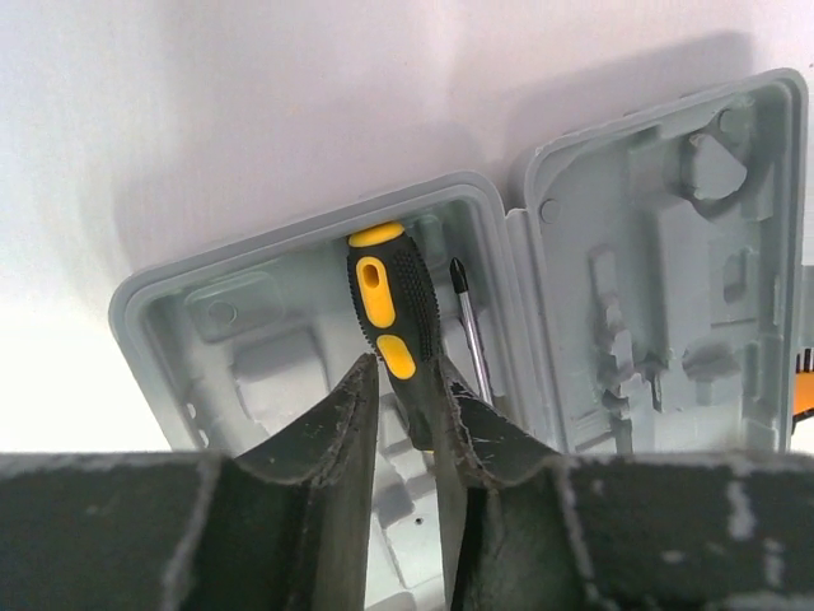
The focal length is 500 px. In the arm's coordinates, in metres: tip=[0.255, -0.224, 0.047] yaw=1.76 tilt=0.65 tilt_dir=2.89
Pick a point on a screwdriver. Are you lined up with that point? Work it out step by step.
Screwdriver: at (388, 274)
Where the gripper would land if lowered vertically: (394, 356)
Offset right in the image ≈ -0.002 m
Offset up in the image ≈ 0.027 m
Image right, in the arm's axes = (cos(yaw), sin(yaw)) = (cos(1.76), sin(1.76)) = (-0.188, 0.982)
Image up, in the arm's axes = (-sin(yaw), cos(yaw)) = (-0.982, -0.188)
Move = offset right × image right + offset up × image up = -0.002 × (-0.188, 0.982) + 0.027 × (-0.982, -0.188) = (-0.026, -0.007) m
Target = tip + move = (0.255, -0.224) + (-0.026, -0.007) = (0.229, -0.231) m
Length of the move = √((-0.026)² + (-0.007)²) = 0.027 m
Lined up (within 0.02 m)? 0.027 ≥ 0.02, so no
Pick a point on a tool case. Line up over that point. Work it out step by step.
Tool case: at (634, 267)
Where the gripper would land if lowered vertically: (394, 356)
Offset right in the image ≈ 0.099 m
Offset up in the image ≈ 0.019 m
Image right, in the arm's axes = (cos(yaw), sin(yaw)) = (cos(1.76), sin(1.76)) = (-0.188, 0.982)
Image up, in the arm's axes = (-sin(yaw), cos(yaw)) = (-0.982, -0.188)
Move = offset right × image right + offset up × image up = 0.099 × (-0.188, 0.982) + 0.019 × (-0.982, -0.188) = (-0.037, 0.094) m
Target = tip + move = (0.255, -0.224) + (-0.037, 0.094) = (0.218, -0.130) m
Length of the move = √((-0.037)² + 0.094²) = 0.101 m
Lined up already (within 0.02 m)? 0.101 ≥ 0.02, so no
